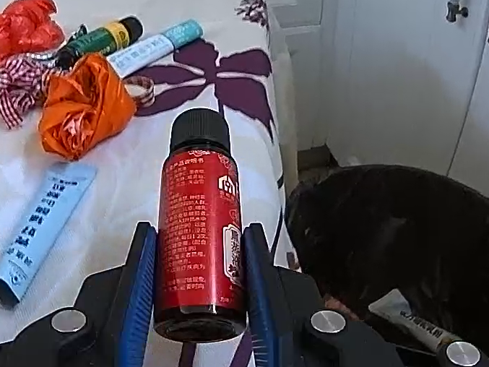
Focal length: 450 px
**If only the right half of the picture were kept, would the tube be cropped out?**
no

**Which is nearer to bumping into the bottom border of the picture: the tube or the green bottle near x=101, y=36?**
the tube

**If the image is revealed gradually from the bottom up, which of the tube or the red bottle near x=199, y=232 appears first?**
the tube

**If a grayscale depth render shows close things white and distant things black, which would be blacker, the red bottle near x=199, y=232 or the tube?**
the tube

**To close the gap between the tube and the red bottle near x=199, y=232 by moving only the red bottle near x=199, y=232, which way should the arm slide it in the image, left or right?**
right

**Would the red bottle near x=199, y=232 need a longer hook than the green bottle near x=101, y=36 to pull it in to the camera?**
no

